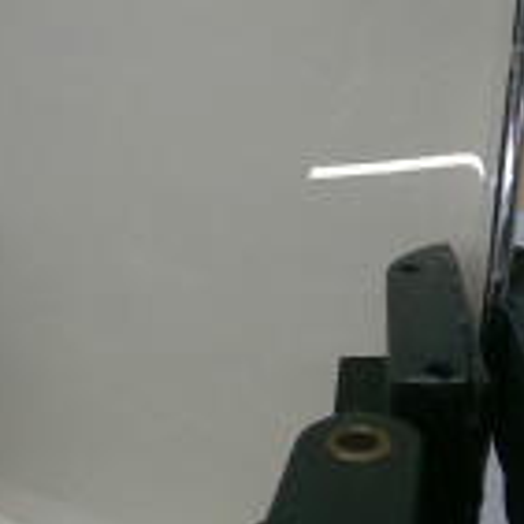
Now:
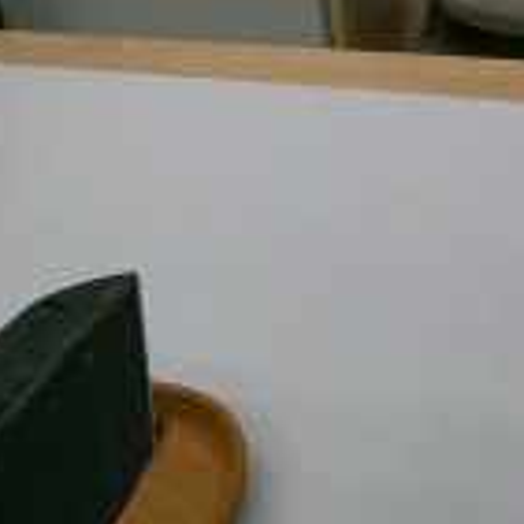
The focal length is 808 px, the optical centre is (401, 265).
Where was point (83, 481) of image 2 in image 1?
on the gripper
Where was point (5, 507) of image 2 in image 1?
on the gripper
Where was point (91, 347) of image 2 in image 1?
on the gripper
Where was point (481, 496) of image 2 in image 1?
out of view
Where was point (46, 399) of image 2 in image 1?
on the gripper
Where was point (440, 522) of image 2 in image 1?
out of view
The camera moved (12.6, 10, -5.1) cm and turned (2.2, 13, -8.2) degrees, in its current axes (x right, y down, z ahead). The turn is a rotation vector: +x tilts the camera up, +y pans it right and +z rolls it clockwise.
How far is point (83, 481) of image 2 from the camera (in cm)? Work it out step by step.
Same point in image 1: it moves with the camera, so can't triangulate
Depth by eye ≈ 8.2 cm
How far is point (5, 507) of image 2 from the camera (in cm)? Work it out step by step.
Same point in image 1: it moves with the camera, so can't triangulate
Depth by eye ≈ 6.8 cm
